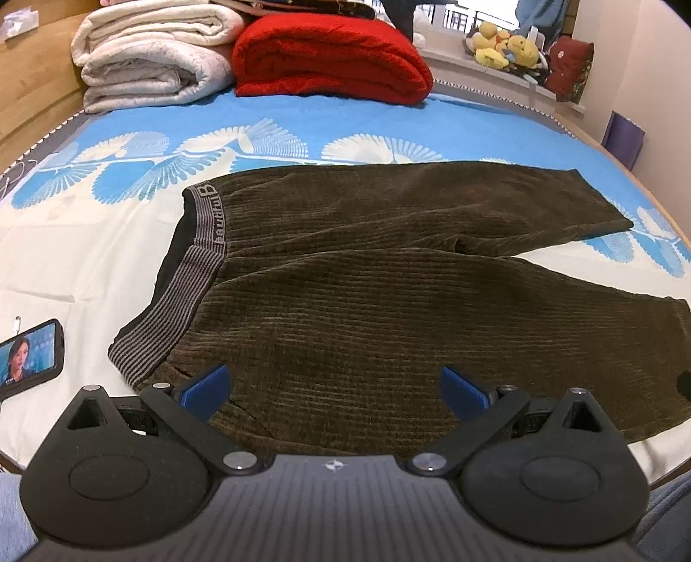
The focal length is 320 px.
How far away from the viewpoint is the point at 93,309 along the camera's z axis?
0.925ft

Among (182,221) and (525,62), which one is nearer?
(182,221)

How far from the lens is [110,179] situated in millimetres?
460

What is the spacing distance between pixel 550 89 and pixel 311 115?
4.385ft

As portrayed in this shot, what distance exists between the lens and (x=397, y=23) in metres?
0.782

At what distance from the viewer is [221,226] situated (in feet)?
1.215

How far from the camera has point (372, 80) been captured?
0.765m

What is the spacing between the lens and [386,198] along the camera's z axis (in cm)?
43.7

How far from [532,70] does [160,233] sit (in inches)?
68.49

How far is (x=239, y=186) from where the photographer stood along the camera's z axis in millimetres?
433

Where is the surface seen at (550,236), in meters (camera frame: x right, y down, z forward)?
(0.352, -0.087, 0.442)

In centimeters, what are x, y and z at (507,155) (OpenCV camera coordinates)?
(42.7, -33.8, 67.8)

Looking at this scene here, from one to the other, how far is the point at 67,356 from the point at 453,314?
1.316 ft

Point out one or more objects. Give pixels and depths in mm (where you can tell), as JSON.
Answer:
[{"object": "phone", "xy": [30, 355]}, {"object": "red blanket", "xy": [328, 61], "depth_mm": 716}, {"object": "bed sheet", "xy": [65, 260], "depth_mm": 324}]

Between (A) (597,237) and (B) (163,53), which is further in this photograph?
(B) (163,53)

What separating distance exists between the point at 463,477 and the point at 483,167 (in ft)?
2.094

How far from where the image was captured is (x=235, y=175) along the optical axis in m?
0.454

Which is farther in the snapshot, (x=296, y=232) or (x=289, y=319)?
(x=296, y=232)
